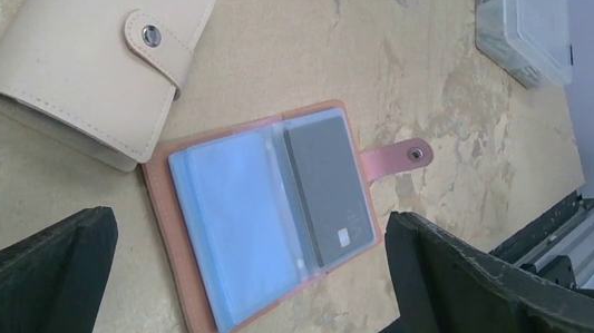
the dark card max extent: 9.3 cm
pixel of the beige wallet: (96, 38)
